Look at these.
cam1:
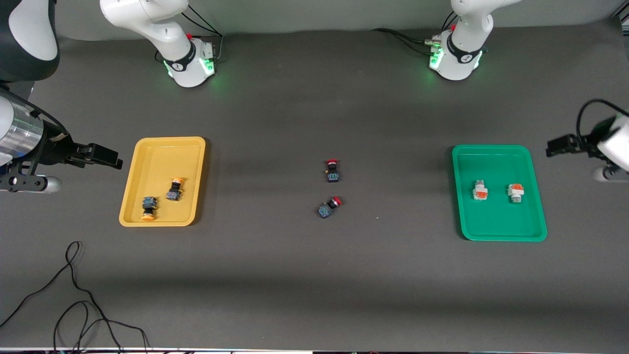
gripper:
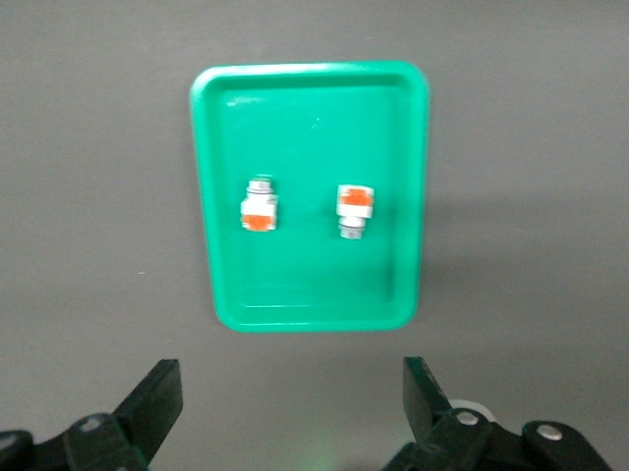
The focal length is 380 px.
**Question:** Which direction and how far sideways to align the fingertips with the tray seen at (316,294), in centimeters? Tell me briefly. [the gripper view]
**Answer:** Best guess: 0.7 cm to the right.

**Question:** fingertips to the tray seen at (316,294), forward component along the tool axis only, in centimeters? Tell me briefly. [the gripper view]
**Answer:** Roughly 35.7 cm ahead of the tips.

